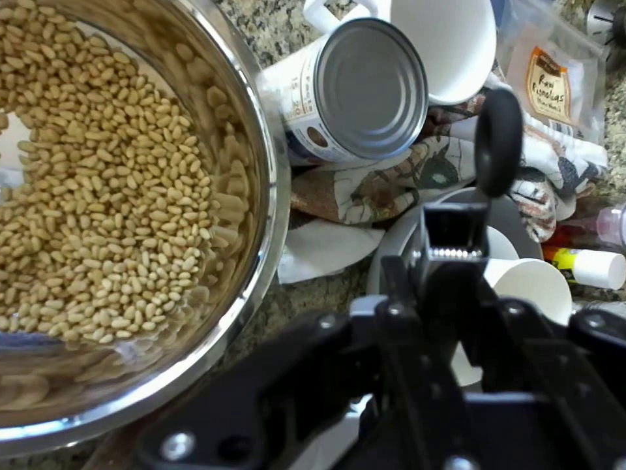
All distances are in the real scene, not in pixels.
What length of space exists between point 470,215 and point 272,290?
0.787ft

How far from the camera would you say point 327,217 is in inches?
13.56

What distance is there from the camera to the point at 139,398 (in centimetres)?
24.1

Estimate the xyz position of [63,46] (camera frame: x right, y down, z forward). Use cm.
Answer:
(-13.3, -10.1, 26.5)

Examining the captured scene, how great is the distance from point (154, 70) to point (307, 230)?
0.467 feet

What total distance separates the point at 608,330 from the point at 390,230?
26.2cm

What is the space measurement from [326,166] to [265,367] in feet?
0.789

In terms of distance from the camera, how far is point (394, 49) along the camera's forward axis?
0.864 ft

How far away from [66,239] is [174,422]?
8.83 inches

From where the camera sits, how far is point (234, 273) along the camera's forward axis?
0.291 meters

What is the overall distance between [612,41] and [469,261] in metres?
0.536

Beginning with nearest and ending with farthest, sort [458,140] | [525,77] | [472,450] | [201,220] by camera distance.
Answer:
[472,450]
[201,220]
[458,140]
[525,77]

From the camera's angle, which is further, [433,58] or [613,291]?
[613,291]

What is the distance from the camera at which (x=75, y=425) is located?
22.5 centimetres

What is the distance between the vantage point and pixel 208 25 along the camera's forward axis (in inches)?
9.96

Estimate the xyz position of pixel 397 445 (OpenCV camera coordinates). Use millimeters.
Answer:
(15, 37, 83)

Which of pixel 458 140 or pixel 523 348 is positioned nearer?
pixel 523 348

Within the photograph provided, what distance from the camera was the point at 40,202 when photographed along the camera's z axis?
274mm

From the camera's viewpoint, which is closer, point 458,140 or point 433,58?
point 433,58

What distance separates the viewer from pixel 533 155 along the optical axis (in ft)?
1.202

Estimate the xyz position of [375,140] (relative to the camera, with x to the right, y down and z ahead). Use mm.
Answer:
(35, -53, 263)

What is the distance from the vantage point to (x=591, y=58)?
51.1 cm

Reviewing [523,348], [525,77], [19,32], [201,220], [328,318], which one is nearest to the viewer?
[523,348]
